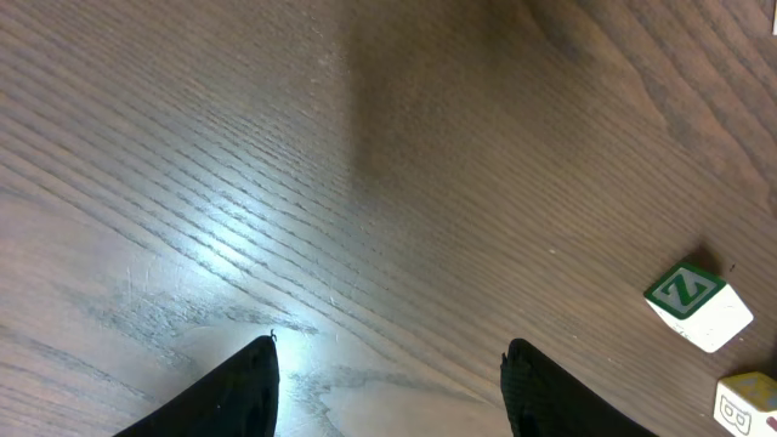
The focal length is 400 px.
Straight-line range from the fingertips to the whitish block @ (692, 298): 0.195 m.
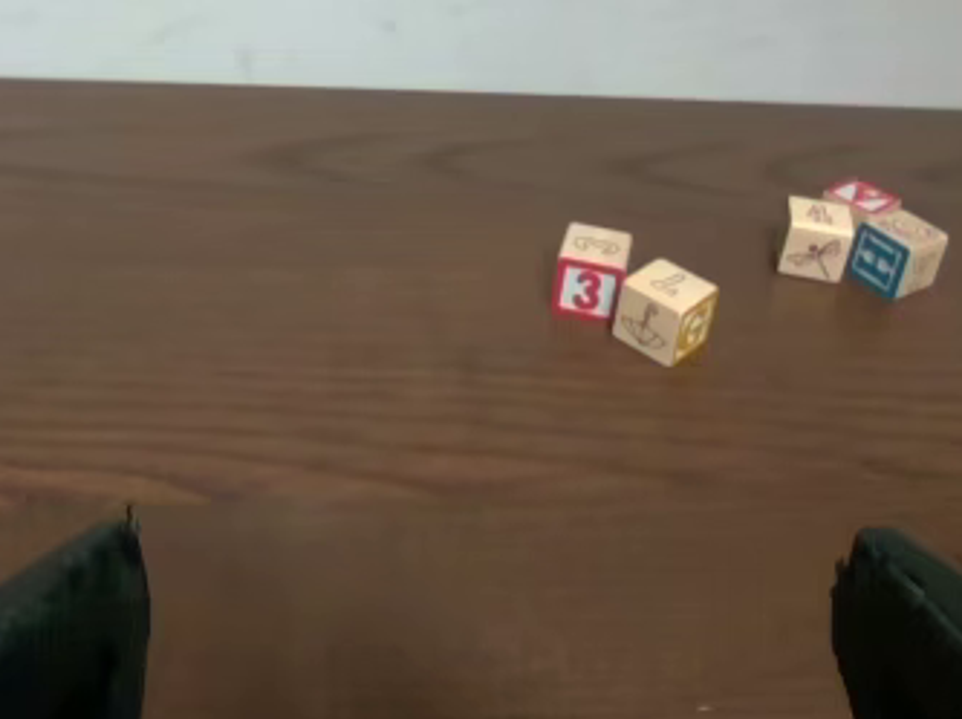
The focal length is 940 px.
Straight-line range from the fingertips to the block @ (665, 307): 0.295 m.
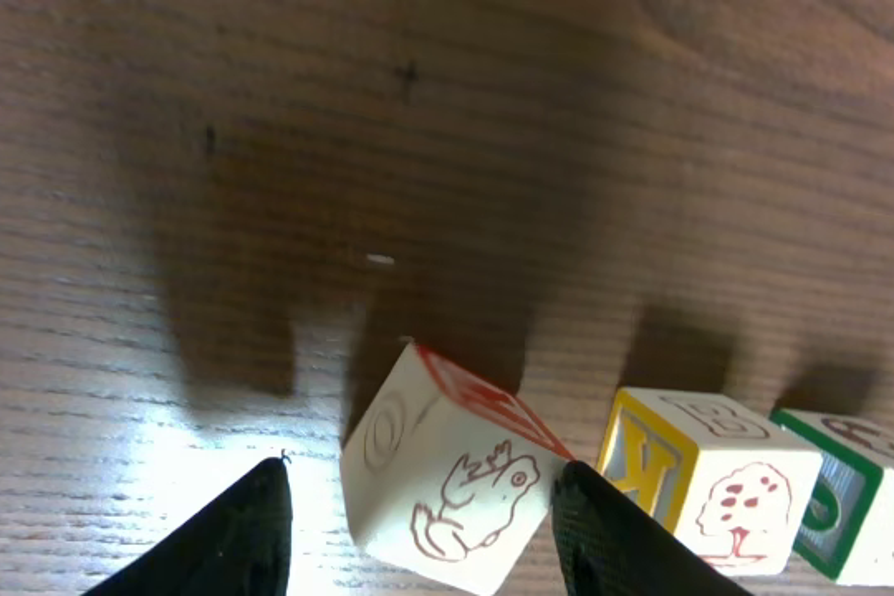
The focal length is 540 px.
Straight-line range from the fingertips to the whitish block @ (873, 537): 0.104 m.
